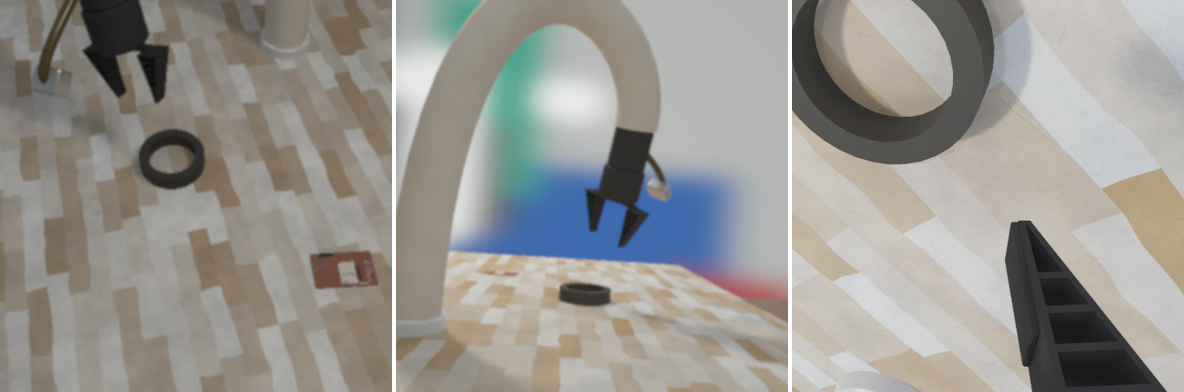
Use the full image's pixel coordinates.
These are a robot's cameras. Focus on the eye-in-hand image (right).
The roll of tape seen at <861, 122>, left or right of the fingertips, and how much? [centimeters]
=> Left: 1.9 centimeters.
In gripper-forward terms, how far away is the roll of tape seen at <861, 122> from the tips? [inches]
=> About 4.7 inches.
